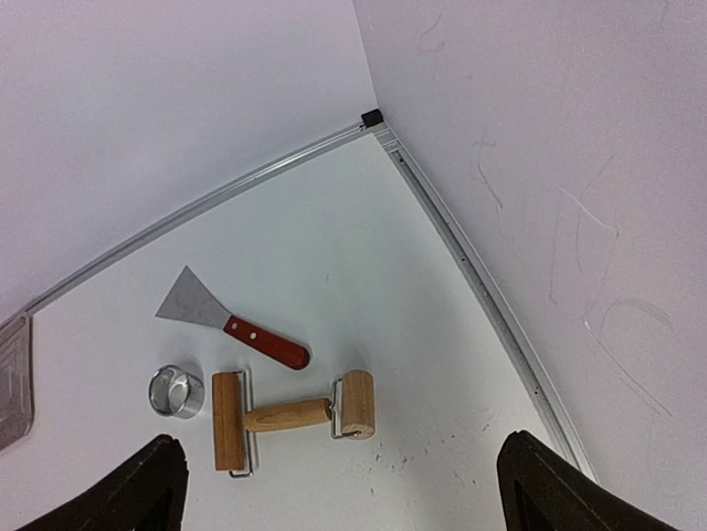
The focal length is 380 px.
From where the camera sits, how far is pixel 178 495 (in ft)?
0.296

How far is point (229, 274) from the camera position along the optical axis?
475mm

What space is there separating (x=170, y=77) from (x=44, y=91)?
0.176 m

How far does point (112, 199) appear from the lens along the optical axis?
1.739 feet

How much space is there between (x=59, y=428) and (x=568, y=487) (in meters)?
0.635

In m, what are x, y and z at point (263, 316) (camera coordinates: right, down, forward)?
(-0.095, 0.058, 0.433)

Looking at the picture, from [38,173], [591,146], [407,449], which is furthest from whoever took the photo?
[38,173]

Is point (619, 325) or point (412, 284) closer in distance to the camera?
point (619, 325)

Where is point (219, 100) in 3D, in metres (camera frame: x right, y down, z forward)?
(-0.175, -0.231, 0.476)

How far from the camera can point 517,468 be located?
0.082 metres

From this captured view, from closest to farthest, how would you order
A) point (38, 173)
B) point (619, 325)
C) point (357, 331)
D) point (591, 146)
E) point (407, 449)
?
point (591, 146) < point (619, 325) < point (407, 449) < point (357, 331) < point (38, 173)

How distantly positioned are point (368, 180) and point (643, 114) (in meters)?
0.387

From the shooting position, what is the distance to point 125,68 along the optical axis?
0.380 m

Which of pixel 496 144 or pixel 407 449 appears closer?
pixel 496 144

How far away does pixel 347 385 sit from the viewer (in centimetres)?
34.0

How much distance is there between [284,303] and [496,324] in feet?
0.770

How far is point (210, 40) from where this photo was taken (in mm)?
400

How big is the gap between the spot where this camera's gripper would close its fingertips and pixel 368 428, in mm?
232

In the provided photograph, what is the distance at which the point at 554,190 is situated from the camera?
22.0cm

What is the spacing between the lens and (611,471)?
0.243 meters

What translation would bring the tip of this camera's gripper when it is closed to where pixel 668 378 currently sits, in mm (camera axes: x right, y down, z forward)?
(185, 14, 65)

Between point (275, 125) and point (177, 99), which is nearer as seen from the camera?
point (177, 99)

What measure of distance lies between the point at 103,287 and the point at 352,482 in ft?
1.593

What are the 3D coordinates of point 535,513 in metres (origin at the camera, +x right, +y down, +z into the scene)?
(0.049, 0.063, 0.075)

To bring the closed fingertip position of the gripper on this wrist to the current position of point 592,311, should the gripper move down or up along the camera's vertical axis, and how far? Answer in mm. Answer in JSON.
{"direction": "up", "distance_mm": 20}

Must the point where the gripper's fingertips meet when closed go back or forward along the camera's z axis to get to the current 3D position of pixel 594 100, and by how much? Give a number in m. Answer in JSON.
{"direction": "forward", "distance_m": 0.052}

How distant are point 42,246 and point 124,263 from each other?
0.616 ft
